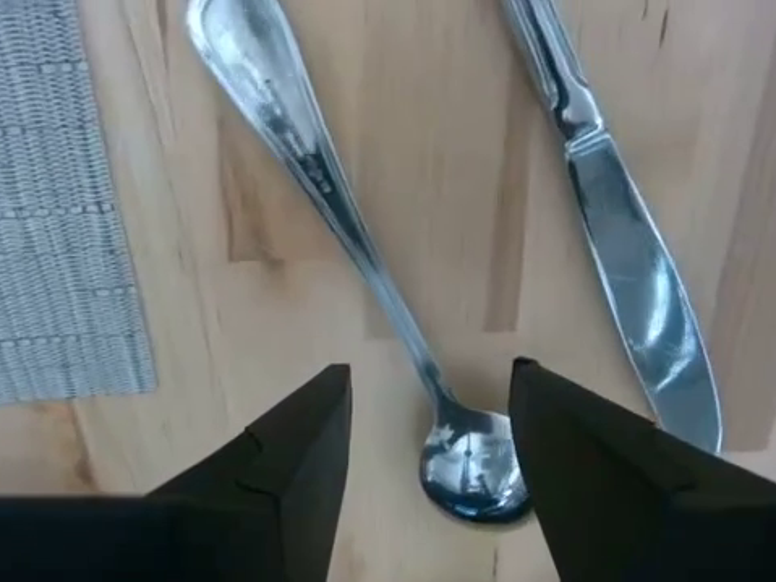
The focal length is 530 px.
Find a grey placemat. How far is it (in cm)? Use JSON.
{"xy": [2, 321], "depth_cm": 14.4}
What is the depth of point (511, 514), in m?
0.171
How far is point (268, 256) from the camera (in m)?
0.141
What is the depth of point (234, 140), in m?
0.130
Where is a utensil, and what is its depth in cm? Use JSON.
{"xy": [645, 292], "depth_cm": 14.7}
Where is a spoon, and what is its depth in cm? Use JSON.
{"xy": [242, 38], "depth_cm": 12.1}
